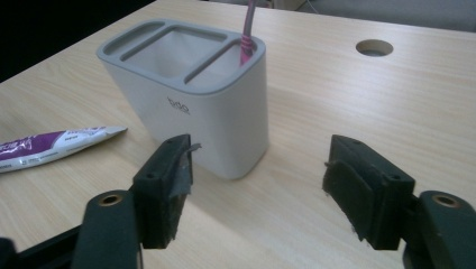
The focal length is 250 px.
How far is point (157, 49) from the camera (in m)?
0.24
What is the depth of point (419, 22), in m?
1.56
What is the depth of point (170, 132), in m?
0.24
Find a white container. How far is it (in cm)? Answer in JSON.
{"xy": [195, 95], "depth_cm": 15.7}
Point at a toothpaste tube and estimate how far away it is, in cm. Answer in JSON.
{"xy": [34, 150], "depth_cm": 28.4}
